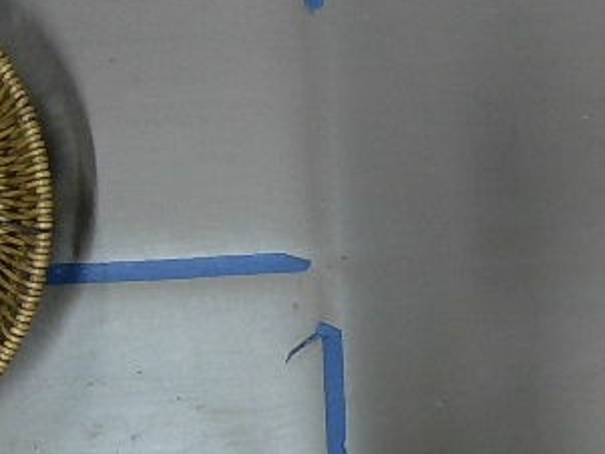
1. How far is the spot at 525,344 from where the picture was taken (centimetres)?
44.7 cm
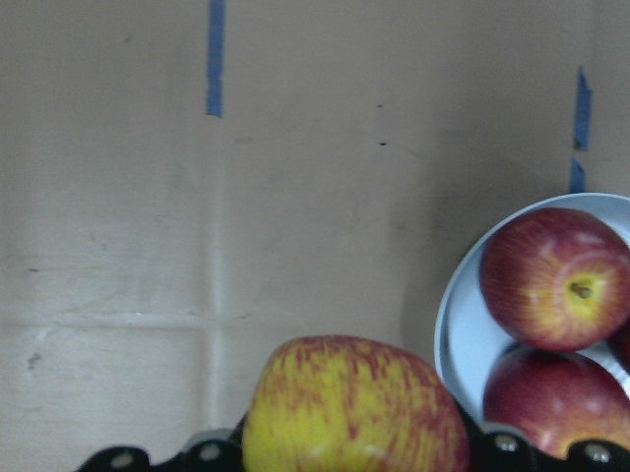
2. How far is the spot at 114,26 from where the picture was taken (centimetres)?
28.0 cm
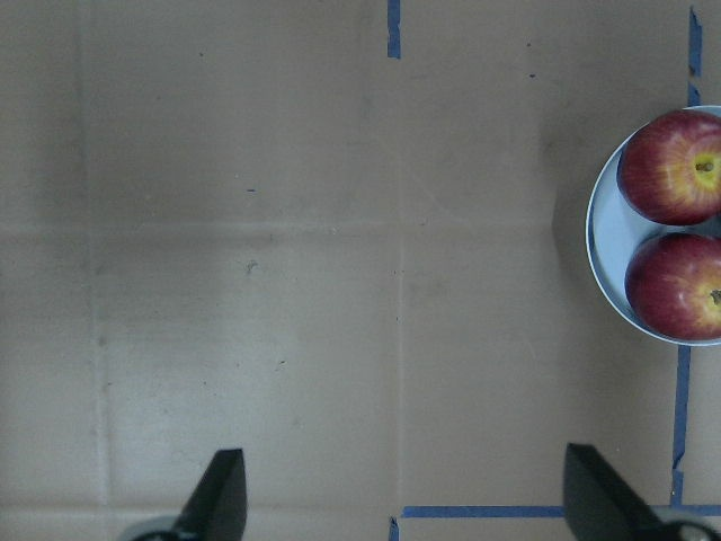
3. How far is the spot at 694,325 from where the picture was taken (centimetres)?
35.4 cm
